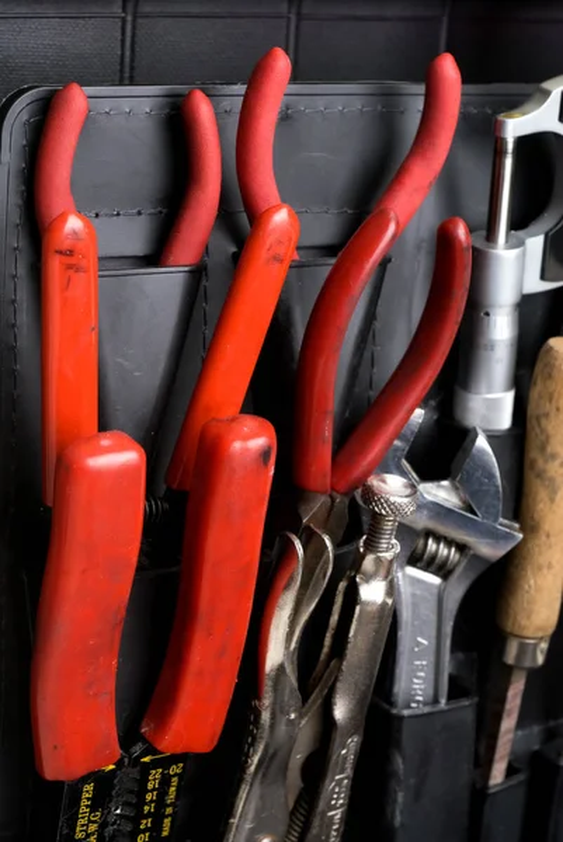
- I want to know how far the red plastic coating at (84, 604) is from the camera. Use centimetres.
- The camera is 52.6 cm from the red plastic coating at (84, 604).
- Tell me how far into the scene the adjustable wrench sits, measured from the camera. Use centimetres.
- Maybe 60.1 cm.
- Q: distance between the red plastic coating at (84, 604) and the knurled adjusting screw at (386, 510)? Use centimetres.
- Best guess: 8.9 cm.
